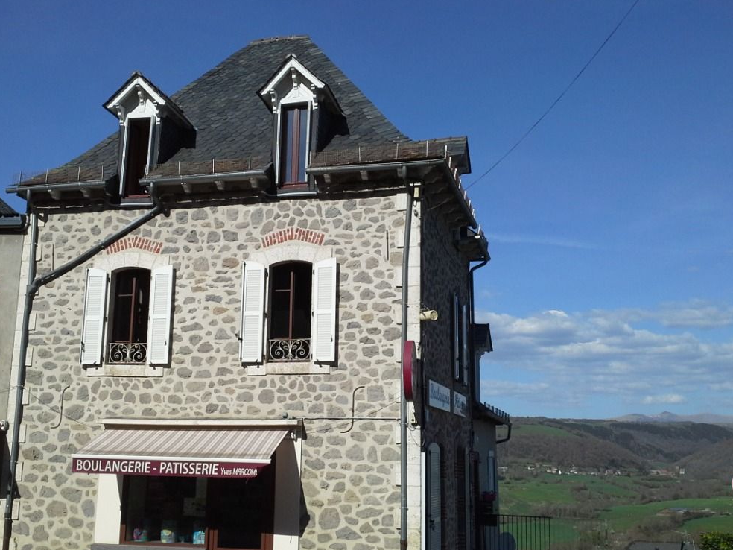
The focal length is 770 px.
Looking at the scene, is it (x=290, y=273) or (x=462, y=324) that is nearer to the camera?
(x=290, y=273)

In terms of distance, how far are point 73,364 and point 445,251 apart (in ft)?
24.3

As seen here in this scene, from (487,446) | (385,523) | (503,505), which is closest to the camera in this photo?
(385,523)

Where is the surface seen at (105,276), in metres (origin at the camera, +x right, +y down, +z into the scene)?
(-4.75, 0.02, 13.90)

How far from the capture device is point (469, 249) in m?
18.2

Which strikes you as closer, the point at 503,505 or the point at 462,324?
the point at 462,324

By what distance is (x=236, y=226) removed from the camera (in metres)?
13.6

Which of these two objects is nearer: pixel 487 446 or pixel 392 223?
pixel 392 223

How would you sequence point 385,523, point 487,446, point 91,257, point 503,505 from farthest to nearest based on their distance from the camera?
point 503,505 → point 487,446 → point 91,257 → point 385,523

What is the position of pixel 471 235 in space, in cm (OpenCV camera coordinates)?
(233, -88, 1727)

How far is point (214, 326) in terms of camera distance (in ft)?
43.7

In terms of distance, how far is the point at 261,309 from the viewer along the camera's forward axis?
13076 millimetres

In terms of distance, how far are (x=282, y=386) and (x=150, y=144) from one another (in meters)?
5.25

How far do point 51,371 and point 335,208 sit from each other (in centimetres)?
598

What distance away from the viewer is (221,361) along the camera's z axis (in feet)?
43.1

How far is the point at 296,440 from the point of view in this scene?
12.6 meters

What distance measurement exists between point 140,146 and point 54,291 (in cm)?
319

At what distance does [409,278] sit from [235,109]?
562 centimetres

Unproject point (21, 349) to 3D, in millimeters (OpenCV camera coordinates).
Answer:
(-6353, 1366, 14015)

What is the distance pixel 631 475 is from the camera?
74.2 m

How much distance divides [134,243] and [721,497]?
1896 inches

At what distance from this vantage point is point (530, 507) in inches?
1753

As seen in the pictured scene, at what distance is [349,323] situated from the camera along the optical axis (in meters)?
12.8
